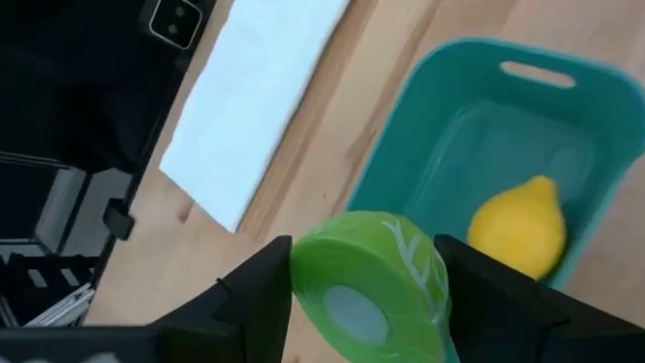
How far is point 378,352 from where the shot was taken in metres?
0.09

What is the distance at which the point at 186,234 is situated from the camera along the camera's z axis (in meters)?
0.35

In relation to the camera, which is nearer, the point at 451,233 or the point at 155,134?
the point at 451,233

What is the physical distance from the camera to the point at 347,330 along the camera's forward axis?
92 mm

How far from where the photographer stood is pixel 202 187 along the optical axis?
332 millimetres

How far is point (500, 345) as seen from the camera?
70mm

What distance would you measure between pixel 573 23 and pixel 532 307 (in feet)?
0.67

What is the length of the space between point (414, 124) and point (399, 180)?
0.04 metres

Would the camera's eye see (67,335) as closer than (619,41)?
Yes

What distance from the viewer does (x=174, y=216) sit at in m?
0.36

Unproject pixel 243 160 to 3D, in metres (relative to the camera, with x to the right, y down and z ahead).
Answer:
(-0.066, -0.017, 0.310)

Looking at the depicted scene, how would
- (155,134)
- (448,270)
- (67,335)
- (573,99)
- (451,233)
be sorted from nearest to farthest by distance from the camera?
(67,335)
(448,270)
(573,99)
(451,233)
(155,134)

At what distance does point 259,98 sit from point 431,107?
15.5cm

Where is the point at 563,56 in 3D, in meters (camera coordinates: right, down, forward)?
(0.101, -0.052, 0.153)

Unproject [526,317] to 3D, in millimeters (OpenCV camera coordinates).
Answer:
(35, 23, 62)

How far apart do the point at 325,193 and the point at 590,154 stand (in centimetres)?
16.2

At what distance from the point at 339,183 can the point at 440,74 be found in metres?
0.11

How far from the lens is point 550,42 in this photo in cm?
20.8

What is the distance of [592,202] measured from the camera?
179mm

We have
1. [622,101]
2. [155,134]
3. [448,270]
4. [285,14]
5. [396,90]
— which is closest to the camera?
[448,270]

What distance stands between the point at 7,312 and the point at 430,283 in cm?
61.1

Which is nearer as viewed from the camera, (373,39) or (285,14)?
(373,39)

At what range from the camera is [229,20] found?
13.13 inches
